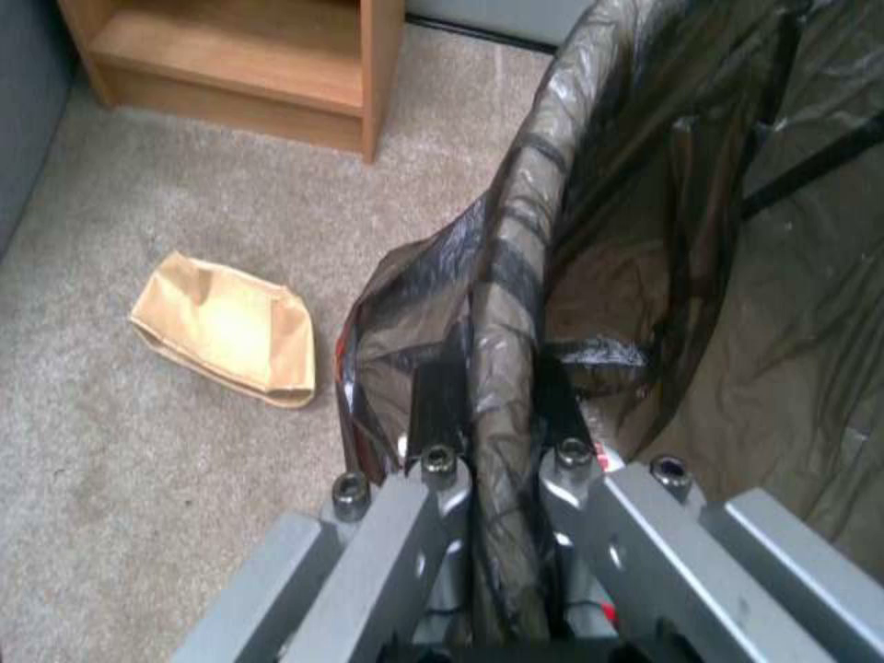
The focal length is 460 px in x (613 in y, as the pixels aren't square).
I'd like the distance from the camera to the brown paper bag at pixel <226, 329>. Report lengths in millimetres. Close to 485mm.
